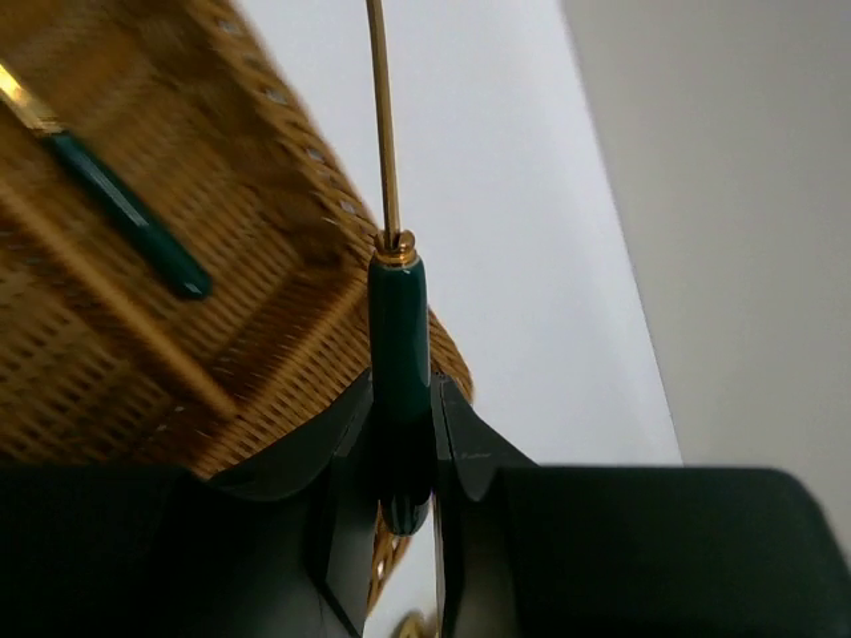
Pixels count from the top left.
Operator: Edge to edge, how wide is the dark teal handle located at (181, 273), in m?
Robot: 0.014 m
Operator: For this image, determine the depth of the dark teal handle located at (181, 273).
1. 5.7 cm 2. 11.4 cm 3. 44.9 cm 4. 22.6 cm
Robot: 4
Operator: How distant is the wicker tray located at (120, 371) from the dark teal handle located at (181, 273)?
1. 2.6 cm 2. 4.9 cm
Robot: 2
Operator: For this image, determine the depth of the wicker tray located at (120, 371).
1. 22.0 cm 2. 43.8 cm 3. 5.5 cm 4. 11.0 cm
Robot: 1
